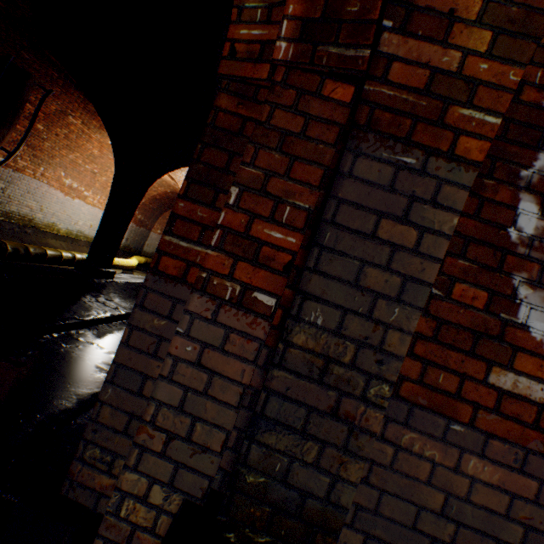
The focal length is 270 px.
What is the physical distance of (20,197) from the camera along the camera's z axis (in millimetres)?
9156

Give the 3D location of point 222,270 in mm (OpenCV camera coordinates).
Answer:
(-203, -5, 1112)

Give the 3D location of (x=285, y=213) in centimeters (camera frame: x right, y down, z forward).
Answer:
(5, -24, 111)

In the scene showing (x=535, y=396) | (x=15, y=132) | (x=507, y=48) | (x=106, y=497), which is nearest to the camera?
(x=507, y=48)

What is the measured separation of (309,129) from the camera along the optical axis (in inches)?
44.5

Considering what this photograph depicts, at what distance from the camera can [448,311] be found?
1.14 meters

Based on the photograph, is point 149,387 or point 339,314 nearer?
point 339,314

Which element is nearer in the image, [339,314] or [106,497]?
[339,314]

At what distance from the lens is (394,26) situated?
1.00m

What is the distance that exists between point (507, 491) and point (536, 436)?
0.81 ft

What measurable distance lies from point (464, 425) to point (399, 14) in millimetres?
1596

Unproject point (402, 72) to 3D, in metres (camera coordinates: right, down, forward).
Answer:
(0.48, -0.73, 0.99)

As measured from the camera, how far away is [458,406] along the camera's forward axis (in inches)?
43.8

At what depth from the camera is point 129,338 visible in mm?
1278

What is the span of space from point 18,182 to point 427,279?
1226 centimetres

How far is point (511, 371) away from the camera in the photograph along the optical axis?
1107 mm

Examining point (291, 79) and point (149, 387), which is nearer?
point (291, 79)

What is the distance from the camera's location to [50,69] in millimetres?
6398

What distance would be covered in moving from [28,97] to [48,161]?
9.20 ft

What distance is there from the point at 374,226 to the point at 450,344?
0.61 meters

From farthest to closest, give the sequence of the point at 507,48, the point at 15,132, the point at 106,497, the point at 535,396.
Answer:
1. the point at 15,132
2. the point at 106,497
3. the point at 535,396
4. the point at 507,48

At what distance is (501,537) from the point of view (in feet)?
3.50

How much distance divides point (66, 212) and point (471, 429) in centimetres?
1383
